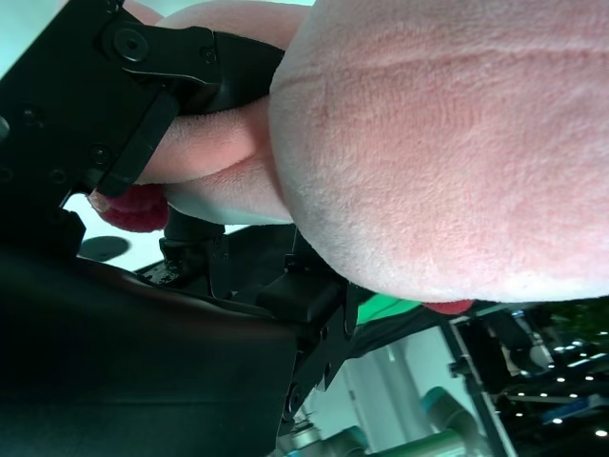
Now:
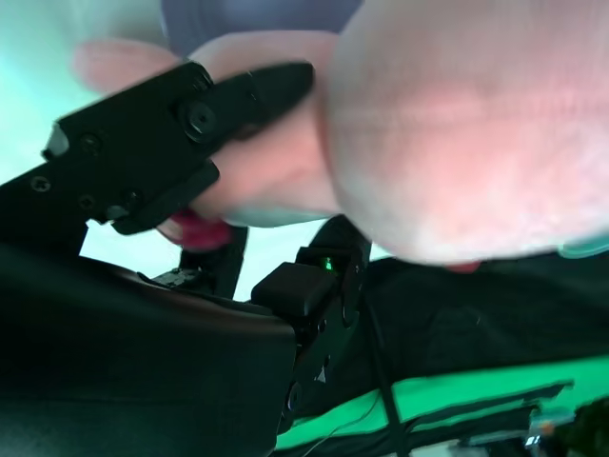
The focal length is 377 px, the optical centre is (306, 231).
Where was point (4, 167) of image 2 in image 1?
hidden
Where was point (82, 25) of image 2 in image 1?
out of view
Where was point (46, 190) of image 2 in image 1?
on the gripper
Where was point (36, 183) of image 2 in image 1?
on the gripper
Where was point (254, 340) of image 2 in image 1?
on the gripper
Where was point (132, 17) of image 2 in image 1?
out of view
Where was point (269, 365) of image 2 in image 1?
on the gripper
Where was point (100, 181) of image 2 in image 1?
on the gripper
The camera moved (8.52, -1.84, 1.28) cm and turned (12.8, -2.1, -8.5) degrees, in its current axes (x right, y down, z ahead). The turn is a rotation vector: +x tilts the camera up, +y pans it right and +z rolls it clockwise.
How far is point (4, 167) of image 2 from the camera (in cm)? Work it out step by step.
Same point in image 1: hidden, so can't triangulate
Depth ≈ 25.3 cm
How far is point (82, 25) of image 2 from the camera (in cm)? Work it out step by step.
Same point in image 1: out of view, so can't triangulate
Depth ≈ 19.3 cm
